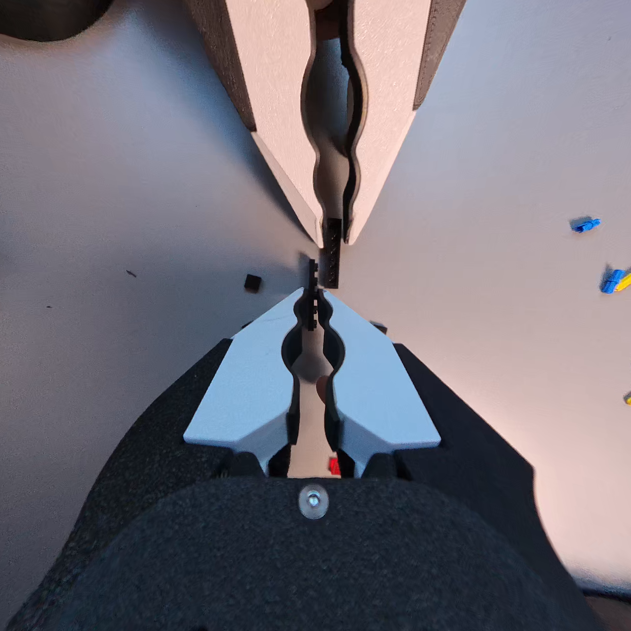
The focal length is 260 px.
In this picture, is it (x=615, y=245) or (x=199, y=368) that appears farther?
(x=615, y=245)

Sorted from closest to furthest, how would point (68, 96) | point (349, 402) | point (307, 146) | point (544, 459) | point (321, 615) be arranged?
point (321, 615), point (349, 402), point (307, 146), point (68, 96), point (544, 459)

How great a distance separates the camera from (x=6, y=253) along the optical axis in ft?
0.460

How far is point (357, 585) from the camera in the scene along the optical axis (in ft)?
0.132

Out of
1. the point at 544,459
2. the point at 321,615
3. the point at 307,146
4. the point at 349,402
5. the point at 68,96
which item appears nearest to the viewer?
the point at 321,615

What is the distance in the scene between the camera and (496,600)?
39 mm

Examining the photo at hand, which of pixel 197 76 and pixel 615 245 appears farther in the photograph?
pixel 615 245

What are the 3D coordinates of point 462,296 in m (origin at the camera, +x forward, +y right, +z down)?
(0.164, 0.091, -0.012)

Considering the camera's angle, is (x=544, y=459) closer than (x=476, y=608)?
No

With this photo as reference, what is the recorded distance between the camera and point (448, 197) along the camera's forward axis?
162 mm

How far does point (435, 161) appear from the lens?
0.528 feet

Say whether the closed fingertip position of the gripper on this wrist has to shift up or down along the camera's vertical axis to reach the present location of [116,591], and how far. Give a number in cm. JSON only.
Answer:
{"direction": "down", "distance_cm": 5.5}

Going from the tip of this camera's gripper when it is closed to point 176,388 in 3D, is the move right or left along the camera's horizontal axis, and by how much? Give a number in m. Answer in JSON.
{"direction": "left", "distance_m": 0.040}

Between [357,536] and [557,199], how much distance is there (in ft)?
0.727

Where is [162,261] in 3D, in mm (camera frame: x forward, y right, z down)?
(148, -85, -30)

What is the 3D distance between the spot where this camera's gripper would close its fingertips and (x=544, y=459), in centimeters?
18.3

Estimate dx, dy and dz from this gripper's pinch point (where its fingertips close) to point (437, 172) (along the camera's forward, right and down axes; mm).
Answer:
(8, 74, -73)

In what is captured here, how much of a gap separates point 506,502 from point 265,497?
4.8 cm

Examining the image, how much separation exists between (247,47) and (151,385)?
157 millimetres

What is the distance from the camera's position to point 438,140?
16.1 centimetres

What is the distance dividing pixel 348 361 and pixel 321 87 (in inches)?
6.38

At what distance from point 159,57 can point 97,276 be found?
0.125 metres

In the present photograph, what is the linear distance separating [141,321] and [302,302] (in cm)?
9.5

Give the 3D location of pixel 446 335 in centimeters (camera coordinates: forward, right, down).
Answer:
(16.4, 8.1, 1.2)

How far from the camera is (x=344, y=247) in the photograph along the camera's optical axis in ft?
0.514

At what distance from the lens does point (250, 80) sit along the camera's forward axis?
0.302 ft

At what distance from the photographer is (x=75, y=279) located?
0.144 metres
